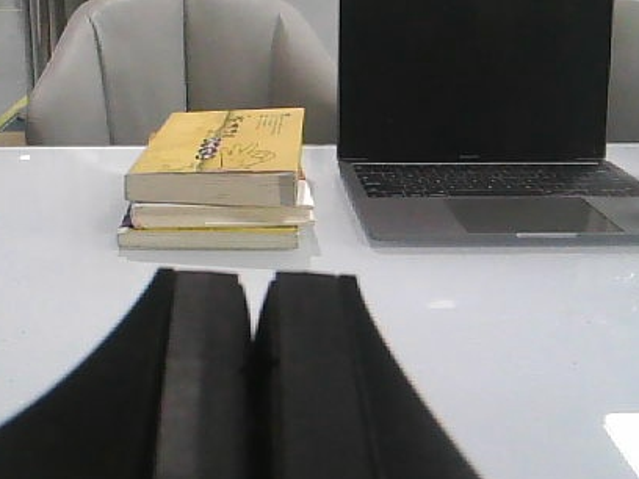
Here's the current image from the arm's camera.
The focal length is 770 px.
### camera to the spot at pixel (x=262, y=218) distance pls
I'd estimate 64.6 cm.

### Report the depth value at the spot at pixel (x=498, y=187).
78.4 cm.

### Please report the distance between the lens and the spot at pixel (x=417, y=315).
It's 56.2 cm away.

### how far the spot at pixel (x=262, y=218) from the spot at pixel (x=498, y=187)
~26.8 cm

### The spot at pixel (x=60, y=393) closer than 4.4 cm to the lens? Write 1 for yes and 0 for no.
0

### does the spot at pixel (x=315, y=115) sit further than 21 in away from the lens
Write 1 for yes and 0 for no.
1

